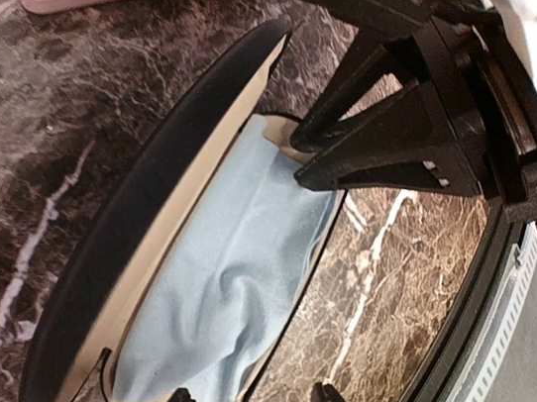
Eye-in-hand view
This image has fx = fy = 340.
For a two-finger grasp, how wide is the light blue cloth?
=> Roughly 6.2 centimeters.
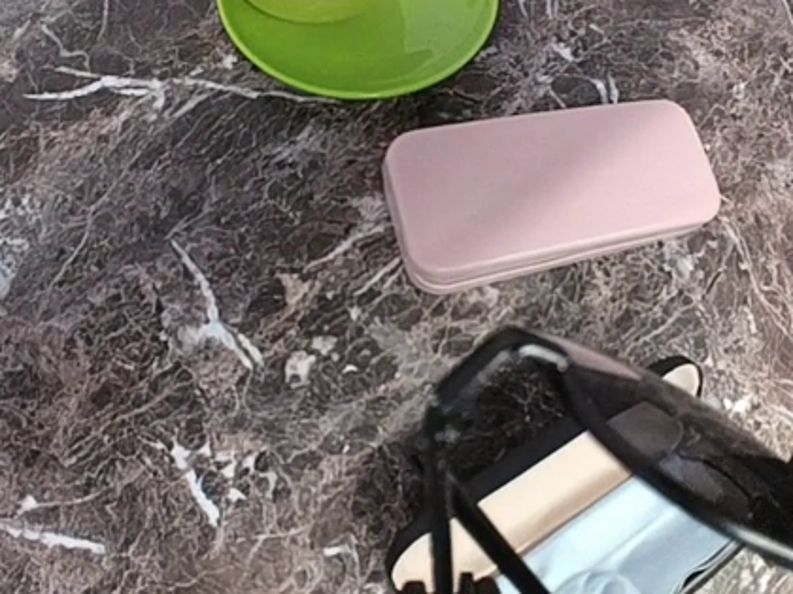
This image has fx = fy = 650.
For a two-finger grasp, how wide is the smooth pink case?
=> Roughly 7.1 centimeters.
